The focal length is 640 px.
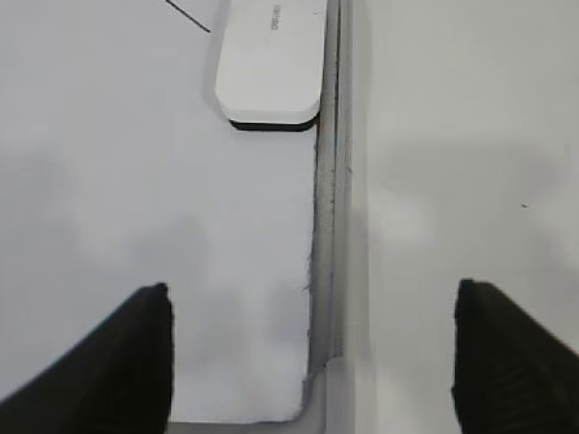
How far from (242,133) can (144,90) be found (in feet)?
0.24

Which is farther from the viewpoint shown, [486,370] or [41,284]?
[41,284]

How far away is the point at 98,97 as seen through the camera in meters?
0.41

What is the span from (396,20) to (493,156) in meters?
0.13

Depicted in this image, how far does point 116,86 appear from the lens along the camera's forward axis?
41.3 centimetres

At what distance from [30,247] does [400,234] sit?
0.658 ft

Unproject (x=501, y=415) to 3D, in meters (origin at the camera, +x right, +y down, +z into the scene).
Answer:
(0.032, 0.030, 0.096)

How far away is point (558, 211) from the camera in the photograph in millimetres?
358

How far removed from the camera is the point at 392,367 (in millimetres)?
316

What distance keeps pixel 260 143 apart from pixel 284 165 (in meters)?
0.02

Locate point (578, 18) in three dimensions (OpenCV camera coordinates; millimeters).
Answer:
(202, -139, 439)

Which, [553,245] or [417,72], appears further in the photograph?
[417,72]

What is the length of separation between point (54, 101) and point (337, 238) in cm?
20.3

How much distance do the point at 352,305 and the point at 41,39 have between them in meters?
0.28

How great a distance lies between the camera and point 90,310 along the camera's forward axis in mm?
332

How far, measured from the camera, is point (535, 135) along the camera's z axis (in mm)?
387

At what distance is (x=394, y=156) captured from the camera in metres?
0.38

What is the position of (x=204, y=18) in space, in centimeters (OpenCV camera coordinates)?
(-5.9, -13.7, 44.3)

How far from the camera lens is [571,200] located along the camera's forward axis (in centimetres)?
36.1

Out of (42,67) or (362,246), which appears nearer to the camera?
(362,246)

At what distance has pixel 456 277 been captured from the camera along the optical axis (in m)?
0.34

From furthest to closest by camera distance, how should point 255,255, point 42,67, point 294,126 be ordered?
point 42,67 > point 294,126 > point 255,255

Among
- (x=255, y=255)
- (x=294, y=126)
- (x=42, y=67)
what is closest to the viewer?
(x=255, y=255)
